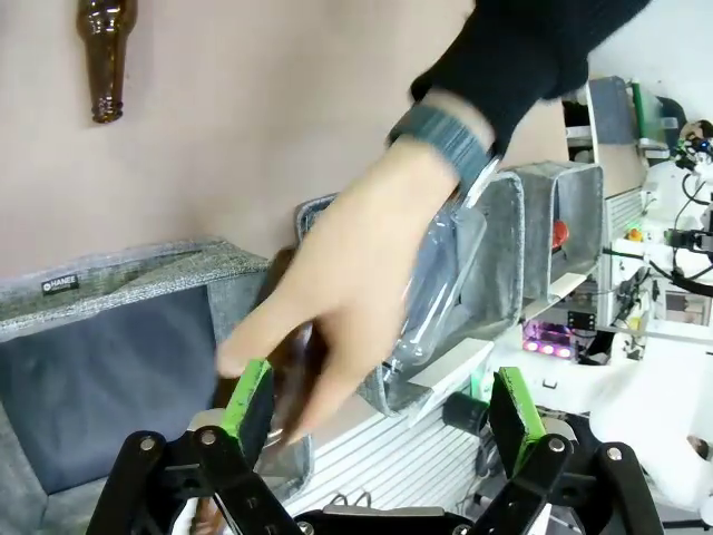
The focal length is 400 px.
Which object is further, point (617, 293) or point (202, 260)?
point (617, 293)

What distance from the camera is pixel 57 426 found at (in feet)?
0.870

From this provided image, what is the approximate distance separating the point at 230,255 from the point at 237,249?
1.65 inches

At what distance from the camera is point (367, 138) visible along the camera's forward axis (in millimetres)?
455

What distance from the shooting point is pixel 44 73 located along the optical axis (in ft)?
0.764

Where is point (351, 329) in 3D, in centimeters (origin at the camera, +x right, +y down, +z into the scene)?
(-0.3, 3.0, 21.8)

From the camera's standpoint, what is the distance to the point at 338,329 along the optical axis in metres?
0.218

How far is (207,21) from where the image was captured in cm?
31.9

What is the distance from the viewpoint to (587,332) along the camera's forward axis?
5.890 feet

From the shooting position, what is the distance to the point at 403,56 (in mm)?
479

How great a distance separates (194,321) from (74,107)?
220 mm

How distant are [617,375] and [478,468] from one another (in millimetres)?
478

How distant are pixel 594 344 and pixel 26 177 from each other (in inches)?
86.56

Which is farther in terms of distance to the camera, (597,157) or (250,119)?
(597,157)

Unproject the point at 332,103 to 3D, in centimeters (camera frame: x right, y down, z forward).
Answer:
(-2.6, -18.8, 42.0)

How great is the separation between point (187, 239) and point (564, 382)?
79.2 centimetres

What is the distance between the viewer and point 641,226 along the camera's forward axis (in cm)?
211.2

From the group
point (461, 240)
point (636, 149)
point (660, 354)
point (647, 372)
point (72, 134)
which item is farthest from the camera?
point (636, 149)

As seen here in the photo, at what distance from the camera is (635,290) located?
1993 mm

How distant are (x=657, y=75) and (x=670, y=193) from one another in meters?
1.090

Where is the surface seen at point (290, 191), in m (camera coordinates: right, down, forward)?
(-0.067, -0.083, 0.400)

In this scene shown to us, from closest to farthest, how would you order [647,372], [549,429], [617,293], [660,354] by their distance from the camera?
[549,429], [647,372], [660,354], [617,293]
